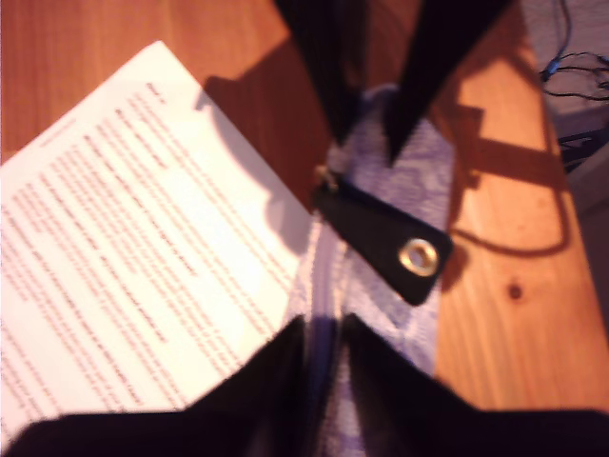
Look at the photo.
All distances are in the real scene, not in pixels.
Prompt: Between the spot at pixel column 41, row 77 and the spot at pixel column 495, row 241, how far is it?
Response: 0.247 m

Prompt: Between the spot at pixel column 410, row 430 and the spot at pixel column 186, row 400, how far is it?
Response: 0.153 m

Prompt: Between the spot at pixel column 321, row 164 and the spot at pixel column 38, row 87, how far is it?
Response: 0.159 m

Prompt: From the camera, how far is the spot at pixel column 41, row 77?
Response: 0.232 m

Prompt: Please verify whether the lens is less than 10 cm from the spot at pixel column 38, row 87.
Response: No

